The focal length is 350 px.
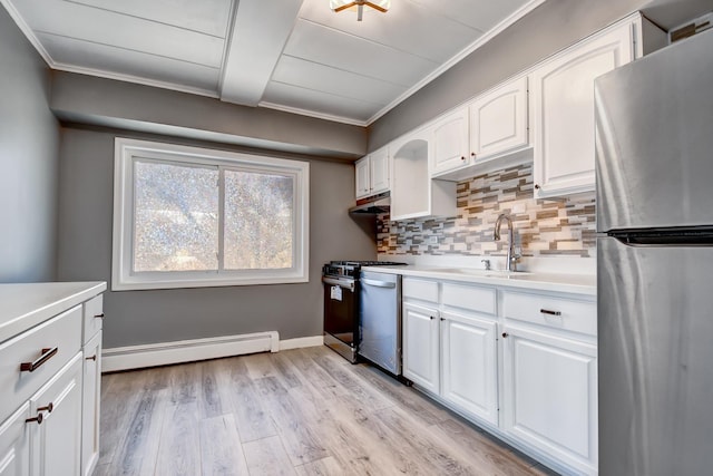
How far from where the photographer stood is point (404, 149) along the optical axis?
3.15 metres

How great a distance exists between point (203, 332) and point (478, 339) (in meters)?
2.44

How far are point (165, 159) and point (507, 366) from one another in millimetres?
3155

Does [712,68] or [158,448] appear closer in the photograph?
[712,68]

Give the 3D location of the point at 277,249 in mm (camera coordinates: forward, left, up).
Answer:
(3607, 815, -116)

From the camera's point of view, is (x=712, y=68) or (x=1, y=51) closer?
(x=712, y=68)

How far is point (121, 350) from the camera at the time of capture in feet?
9.46

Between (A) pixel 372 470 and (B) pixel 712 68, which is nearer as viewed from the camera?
(B) pixel 712 68

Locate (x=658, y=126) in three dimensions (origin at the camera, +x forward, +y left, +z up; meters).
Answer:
(0.97, -0.85, 0.31)

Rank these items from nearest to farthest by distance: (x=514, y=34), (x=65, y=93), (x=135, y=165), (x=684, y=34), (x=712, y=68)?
1. (x=712, y=68)
2. (x=684, y=34)
3. (x=514, y=34)
4. (x=65, y=93)
5. (x=135, y=165)

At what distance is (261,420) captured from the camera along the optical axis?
2.07 m

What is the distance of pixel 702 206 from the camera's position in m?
0.89

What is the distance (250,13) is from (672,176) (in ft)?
6.67

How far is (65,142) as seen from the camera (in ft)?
9.08

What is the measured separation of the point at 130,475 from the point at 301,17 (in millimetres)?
2524

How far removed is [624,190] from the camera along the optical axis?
41.5 inches

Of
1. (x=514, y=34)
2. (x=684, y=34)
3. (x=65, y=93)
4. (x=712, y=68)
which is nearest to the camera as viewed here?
(x=712, y=68)

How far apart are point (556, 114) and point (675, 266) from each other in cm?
114

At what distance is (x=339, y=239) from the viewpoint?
3.82 metres

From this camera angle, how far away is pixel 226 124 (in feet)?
9.97

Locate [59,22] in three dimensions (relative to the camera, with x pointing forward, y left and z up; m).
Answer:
(2.07, 1.77, 1.28)

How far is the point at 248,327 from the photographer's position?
3.36 m

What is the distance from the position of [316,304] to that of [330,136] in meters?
1.74
